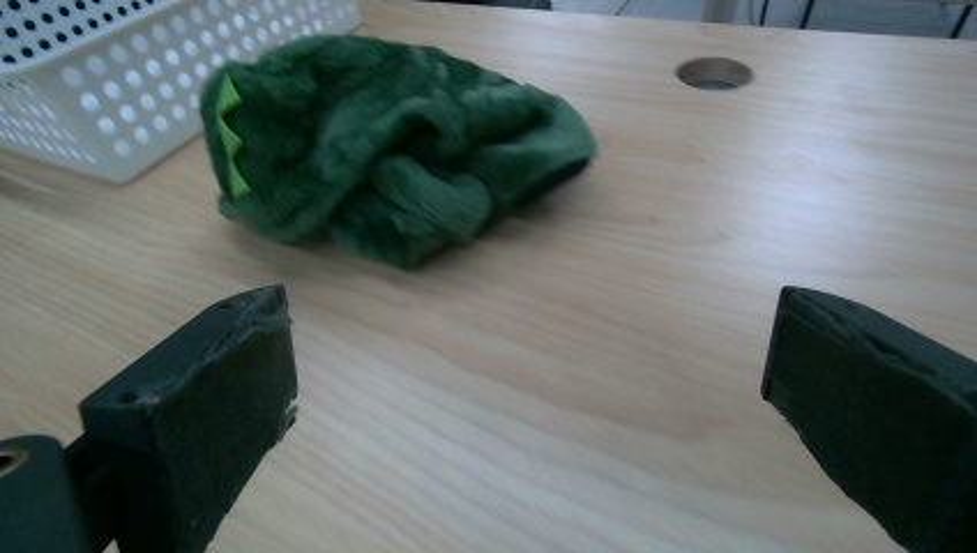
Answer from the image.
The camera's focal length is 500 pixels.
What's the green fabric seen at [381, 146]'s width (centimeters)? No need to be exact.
10 centimeters
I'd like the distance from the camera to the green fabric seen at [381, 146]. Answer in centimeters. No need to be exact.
22 centimeters
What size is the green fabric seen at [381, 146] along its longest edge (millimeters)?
165 millimeters
